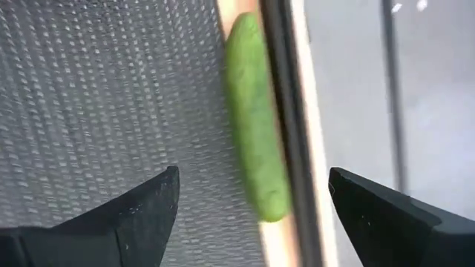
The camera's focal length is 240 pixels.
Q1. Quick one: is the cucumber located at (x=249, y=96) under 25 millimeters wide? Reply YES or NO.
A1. NO

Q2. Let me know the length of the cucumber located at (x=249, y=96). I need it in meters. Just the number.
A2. 0.166

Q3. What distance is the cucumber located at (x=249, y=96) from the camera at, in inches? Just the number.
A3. 7.2

